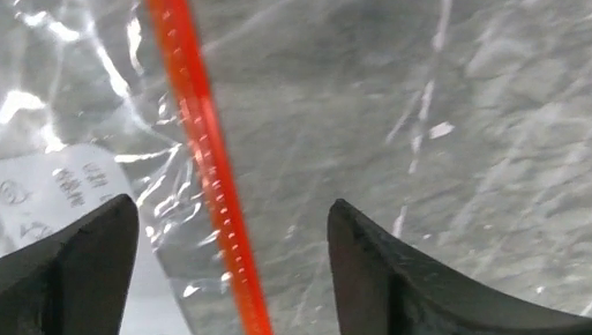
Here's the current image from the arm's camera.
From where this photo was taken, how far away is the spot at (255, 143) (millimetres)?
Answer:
Roughly 191 millimetres.
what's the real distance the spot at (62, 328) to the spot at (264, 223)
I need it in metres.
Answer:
roughly 0.125 metres
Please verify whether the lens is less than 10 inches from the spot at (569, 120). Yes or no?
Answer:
yes
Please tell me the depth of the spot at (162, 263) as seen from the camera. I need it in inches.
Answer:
Depth: 8.3 inches.
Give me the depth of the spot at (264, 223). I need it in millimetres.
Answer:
Approximately 211 millimetres.
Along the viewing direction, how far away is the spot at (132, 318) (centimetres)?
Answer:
It's roughly 22.3 centimetres from the lens.
